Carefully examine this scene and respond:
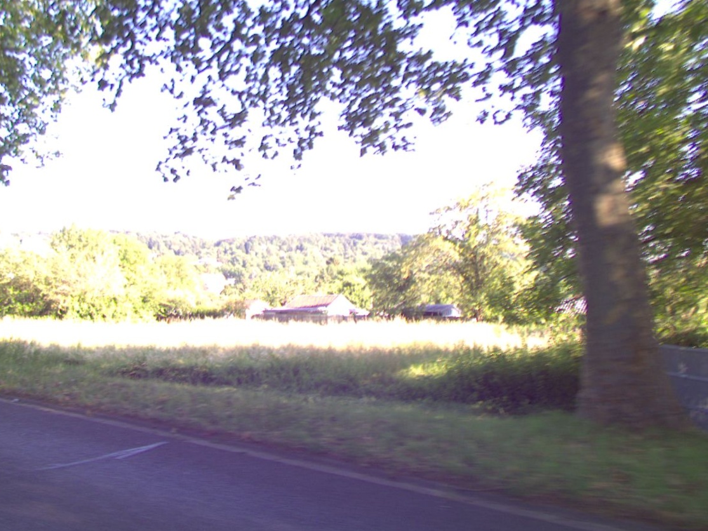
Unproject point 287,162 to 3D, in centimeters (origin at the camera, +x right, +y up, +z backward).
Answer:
(-132, 197, -1256)

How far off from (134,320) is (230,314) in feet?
29.6

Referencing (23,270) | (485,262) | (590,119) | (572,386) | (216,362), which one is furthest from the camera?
(23,270)

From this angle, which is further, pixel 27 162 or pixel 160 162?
pixel 27 162

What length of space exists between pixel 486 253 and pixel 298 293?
89.1 ft

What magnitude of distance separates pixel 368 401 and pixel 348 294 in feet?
168

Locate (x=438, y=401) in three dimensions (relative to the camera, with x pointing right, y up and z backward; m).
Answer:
(2.02, -3.23, -15.86)

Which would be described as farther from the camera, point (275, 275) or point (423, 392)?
point (275, 275)

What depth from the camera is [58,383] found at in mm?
9146

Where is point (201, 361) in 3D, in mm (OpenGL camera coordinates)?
(-4746, -2898, -19202)

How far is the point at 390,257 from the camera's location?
169 feet

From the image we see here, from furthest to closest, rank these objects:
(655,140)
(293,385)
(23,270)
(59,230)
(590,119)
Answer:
(59,230), (23,270), (293,385), (655,140), (590,119)

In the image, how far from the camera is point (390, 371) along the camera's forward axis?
18.2m

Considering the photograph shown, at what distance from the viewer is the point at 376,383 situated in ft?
57.3

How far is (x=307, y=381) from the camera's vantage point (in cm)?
1754

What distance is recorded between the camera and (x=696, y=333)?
18.8m

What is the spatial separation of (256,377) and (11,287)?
161ft

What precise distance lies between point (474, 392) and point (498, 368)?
35.6 inches

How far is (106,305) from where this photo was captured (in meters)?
55.3

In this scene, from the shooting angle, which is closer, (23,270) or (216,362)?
(216,362)

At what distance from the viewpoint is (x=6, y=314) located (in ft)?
181

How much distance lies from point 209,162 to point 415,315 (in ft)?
136

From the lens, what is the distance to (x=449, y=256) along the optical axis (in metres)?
53.5
